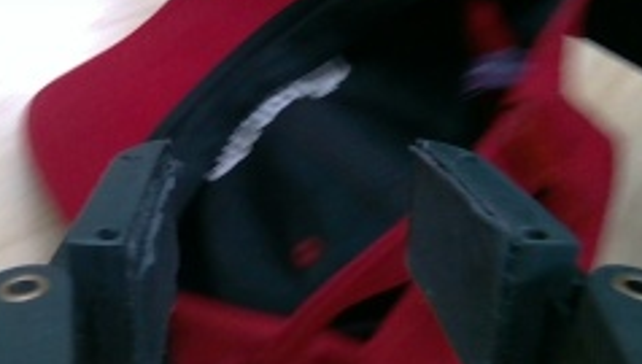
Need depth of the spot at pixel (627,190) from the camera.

Seen from the camera, the spot at pixel (627,190) lies at a depth of 33.7 centimetres.

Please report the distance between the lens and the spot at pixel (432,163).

In this image, the depth of the spot at pixel (432,163) is roughly 9.8 centimetres.

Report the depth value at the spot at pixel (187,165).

The range from the camera to the spot at pixel (187,165) is 22.3 centimetres.

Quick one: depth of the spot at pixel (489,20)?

The spot at pixel (489,20) sits 21.2 centimetres from the camera.

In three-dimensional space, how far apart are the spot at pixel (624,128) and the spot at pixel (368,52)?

A straight line from the spot at pixel (624,128) to the spot at pixel (368,52) would be 21.3 centimetres long.

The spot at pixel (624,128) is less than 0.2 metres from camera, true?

no

